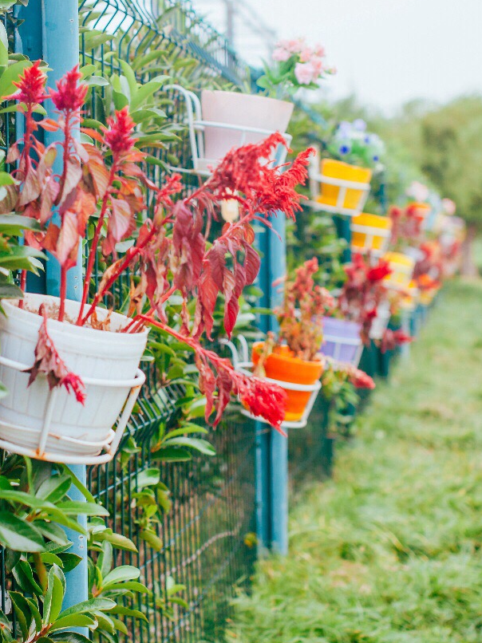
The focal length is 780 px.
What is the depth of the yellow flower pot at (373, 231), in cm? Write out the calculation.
Edges: (374, 214), (375, 254)
Physical span ≈ 29.0 cm
Span in pixels = √((375 − 374)² + (254 − 214)²) = 40 px
Distance = focal length × physical span / span in pixels = 780 × 29.0 / 40 = 565.5 cm
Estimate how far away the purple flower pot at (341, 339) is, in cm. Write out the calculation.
Edges: (342, 319), (342, 363)
Physical span ≈ 22.4 cm
Span in pixels = 363 − 319 = 44 px
Distance = focal length × physical span / span in pixels = 780 × 22.4 / 44 = 397.1 cm
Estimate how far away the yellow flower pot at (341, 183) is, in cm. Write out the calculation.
Edges: (310, 175), (368, 191)
Physical span ≈ 32.5 cm
Span in pixels = √((368 − 310)² + (191 − 175)²) = 60 px
Distance = focal length × physical span / span in pixels = 780 × 32.5 / 60 = 422.5 cm
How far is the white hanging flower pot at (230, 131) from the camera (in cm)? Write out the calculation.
Edges: (186, 109), (293, 109)
Physical span ≈ 33.9 cm
Span in pixels = 293 − 186 = 107 px
Distance = focal length × physical span / span in pixels = 780 × 33.9 / 107 = 247.1 cm
